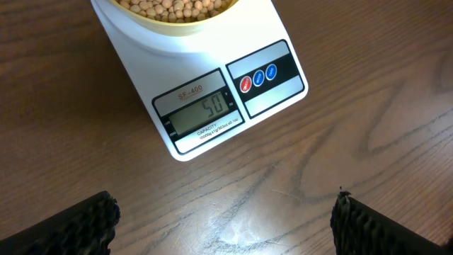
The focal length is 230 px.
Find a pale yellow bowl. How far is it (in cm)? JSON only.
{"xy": [173, 29], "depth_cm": 16.3}
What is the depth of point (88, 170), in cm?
19.9
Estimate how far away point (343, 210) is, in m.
0.09
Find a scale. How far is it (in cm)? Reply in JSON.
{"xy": [217, 78], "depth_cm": 20.7}
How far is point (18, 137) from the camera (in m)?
0.19
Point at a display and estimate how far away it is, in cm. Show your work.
Location: (195, 115)
Endpoints: (174, 126), (225, 100)
Span in the image = √((225 − 174)² + (126 − 100)²) = 57 px
Actual span ≈ 5.1 cm
Distance = focal length × actual span / span in the image = 230 × 5.1 / 57 = 20.6 cm
